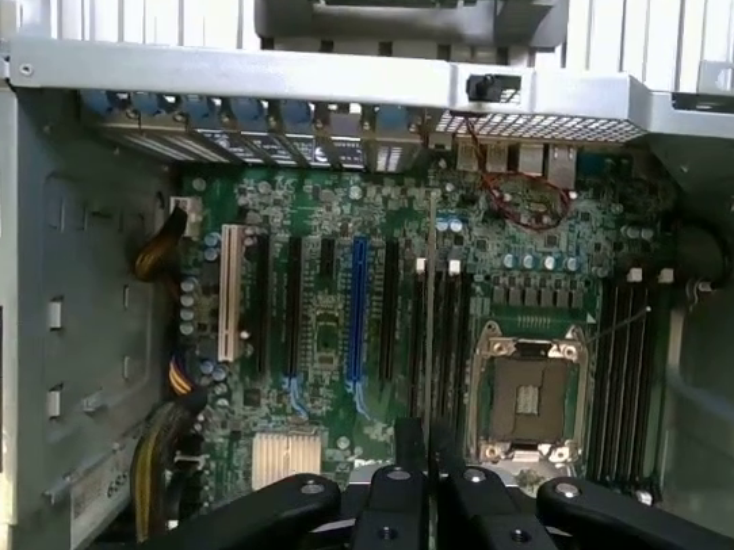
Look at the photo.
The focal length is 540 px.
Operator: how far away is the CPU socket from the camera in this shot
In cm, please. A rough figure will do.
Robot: roughly 35 centimetres
